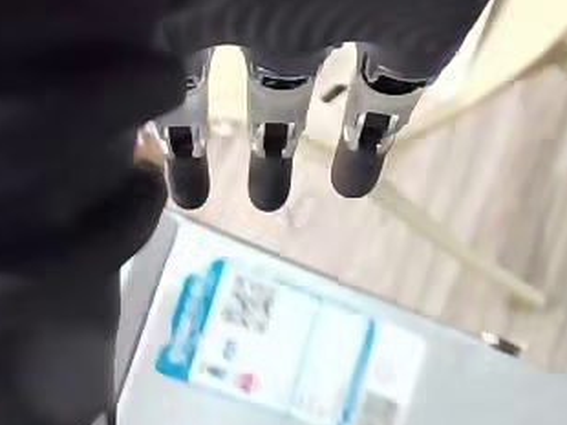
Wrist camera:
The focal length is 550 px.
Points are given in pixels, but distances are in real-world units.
Pixel (x=395, y=308) and pixel (x=192, y=396) sit about 10.9 cm from each other.
Measured from the camera, the closer of pixel (x=395, y=308) and pixel (x=96, y=383) is pixel (x=96, y=383).
The distance between the lens and pixel (x=200, y=65) is 9.4 cm.
Pixel (x=278, y=281) has a depth from the camera of 26.1 cm.
Of pixel (x=192, y=396) and pixel (x=454, y=185), the one nearer the lens is pixel (x=192, y=396).
